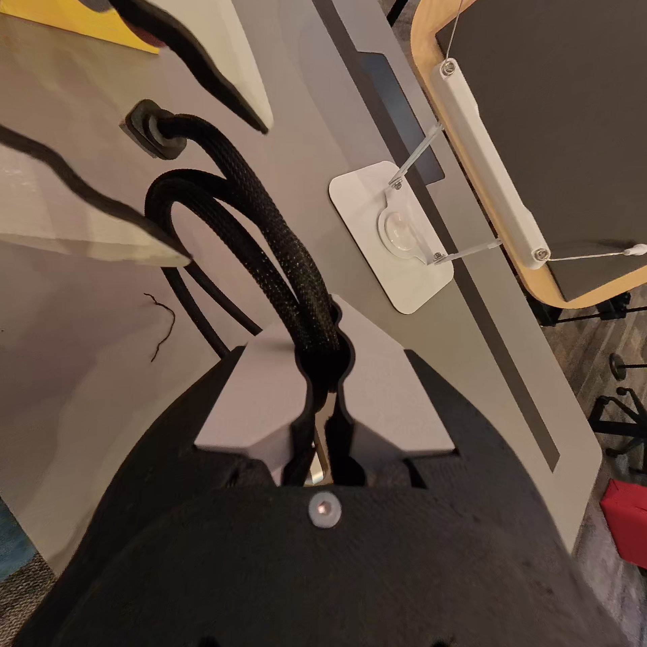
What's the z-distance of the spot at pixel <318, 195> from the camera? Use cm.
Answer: 37.4 centimetres
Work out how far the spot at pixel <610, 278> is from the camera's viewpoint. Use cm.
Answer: 26.8 centimetres
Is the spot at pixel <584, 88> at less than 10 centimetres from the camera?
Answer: No
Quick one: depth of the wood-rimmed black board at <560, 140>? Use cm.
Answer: 24.7 centimetres
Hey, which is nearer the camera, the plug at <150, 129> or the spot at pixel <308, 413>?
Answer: The spot at pixel <308, 413>
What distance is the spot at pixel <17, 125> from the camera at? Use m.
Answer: 0.236 metres
